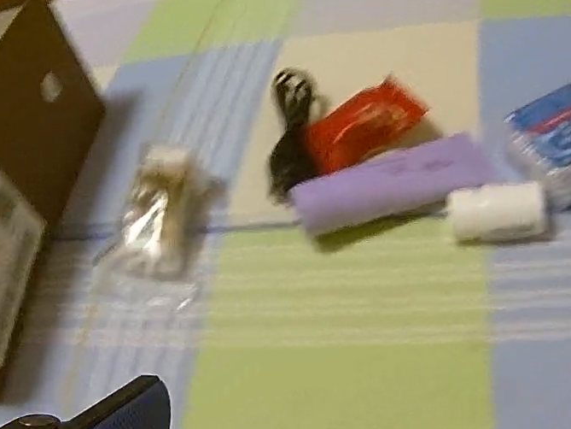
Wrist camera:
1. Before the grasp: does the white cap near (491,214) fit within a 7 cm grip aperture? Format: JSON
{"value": true}
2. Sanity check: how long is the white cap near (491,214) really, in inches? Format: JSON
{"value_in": 2.0}
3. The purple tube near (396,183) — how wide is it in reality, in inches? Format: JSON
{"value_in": 1.3}
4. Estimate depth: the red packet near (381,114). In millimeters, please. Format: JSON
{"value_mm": 364}
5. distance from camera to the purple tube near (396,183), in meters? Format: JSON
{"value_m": 0.339}
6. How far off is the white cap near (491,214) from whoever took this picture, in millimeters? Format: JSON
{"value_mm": 318}
